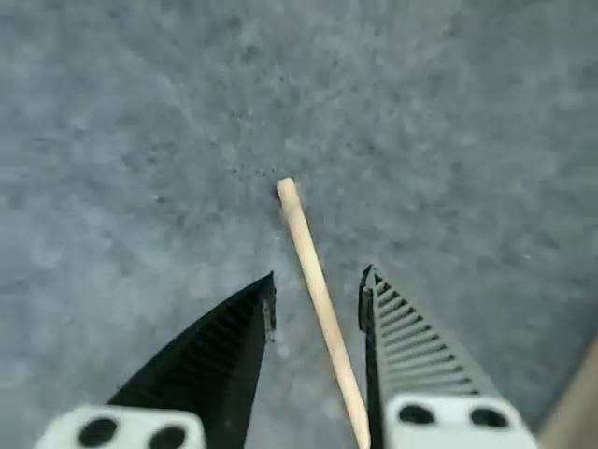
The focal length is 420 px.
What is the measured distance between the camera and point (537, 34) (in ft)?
0.421

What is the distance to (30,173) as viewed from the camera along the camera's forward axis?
124mm

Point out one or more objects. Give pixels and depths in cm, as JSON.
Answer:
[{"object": "chopstick", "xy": [304, 238], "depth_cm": 12.8}]

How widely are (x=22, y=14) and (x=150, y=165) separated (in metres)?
0.055

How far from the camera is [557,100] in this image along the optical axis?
130mm

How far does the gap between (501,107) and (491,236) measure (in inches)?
1.56

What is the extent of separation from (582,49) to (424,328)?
3.99 inches

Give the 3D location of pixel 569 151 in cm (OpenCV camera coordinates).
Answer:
(8.4, -2.3, 13.2)

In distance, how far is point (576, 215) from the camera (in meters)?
0.133

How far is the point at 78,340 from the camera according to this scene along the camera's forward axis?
0.421ft

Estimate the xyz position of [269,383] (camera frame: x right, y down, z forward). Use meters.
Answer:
(-0.009, 0.050, 0.133)

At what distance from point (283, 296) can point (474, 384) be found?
6.2 cm

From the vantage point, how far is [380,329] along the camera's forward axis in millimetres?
102

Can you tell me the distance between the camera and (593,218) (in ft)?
0.438

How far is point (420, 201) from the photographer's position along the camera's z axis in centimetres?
13.0
